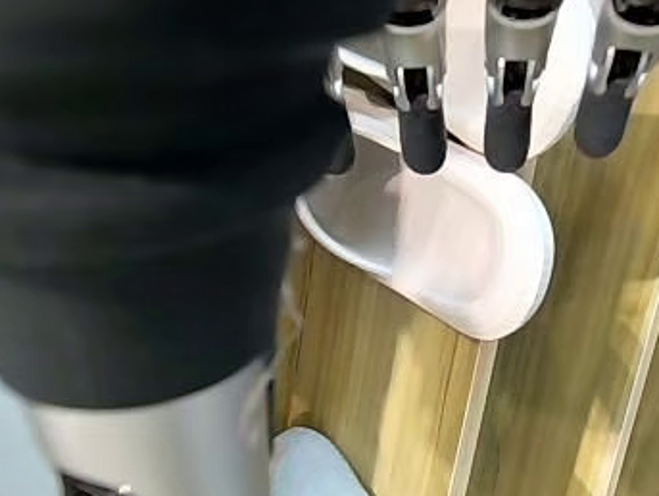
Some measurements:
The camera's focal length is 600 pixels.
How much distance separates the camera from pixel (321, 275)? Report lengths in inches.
Somewhere near 18.9 inches.
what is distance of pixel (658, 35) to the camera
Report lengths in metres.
That's 0.134 metres.
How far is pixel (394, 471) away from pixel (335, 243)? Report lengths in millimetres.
About 158 millimetres, straight-line.
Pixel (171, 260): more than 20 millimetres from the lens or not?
Yep.
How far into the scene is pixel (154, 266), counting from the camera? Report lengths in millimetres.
It's roughly 48 millimetres from the lens.
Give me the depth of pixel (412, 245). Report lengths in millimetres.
Around 347 millimetres.
